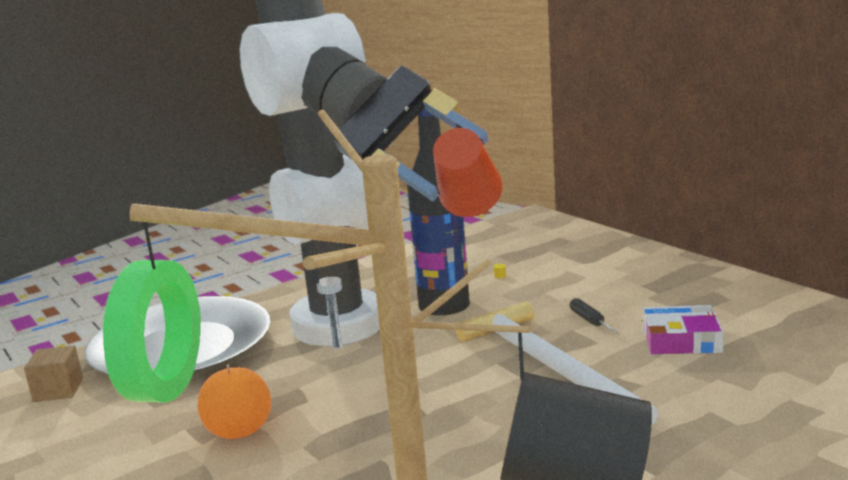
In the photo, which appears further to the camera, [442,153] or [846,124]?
[846,124]

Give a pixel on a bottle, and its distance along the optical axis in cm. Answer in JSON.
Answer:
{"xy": [435, 233], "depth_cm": 124.9}

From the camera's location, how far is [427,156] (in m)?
1.232

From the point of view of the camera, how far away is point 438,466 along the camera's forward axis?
3.081ft

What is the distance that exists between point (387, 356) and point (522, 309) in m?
0.541

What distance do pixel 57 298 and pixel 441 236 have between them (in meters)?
2.877

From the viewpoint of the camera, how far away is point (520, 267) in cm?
143.8

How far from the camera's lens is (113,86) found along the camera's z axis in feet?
13.818

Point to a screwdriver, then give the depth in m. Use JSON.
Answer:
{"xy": [588, 313], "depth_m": 1.220}

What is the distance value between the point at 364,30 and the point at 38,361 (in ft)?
11.875

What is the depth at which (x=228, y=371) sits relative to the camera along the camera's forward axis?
1.011 metres

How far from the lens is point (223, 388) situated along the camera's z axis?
99.3cm

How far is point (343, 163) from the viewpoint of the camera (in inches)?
47.26

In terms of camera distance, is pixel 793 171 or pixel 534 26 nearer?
pixel 793 171

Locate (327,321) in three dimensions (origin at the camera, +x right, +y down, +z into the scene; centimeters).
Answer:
(-13.0, 11.0, 122.1)

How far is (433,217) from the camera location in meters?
1.241

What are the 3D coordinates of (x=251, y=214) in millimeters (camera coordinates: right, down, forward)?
(-867, -128, 4547)

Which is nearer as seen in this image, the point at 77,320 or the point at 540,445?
the point at 540,445

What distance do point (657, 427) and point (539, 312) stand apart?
0.328 meters
